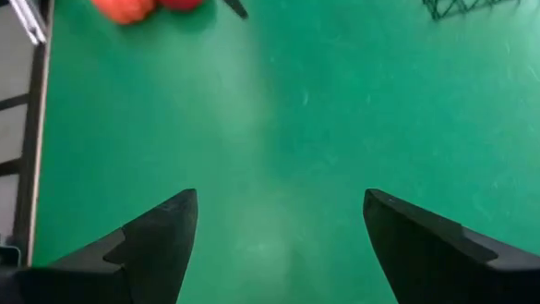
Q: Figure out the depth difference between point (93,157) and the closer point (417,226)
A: Around 9.6 in deeper.
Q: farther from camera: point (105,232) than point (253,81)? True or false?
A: false
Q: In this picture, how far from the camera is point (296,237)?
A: 10.3 in, roughly.
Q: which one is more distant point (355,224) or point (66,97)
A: Point (66,97) is further.
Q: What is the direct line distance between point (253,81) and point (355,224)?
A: Roughly 7.1 in.
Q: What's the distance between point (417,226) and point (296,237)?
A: Roughly 7.5 in.
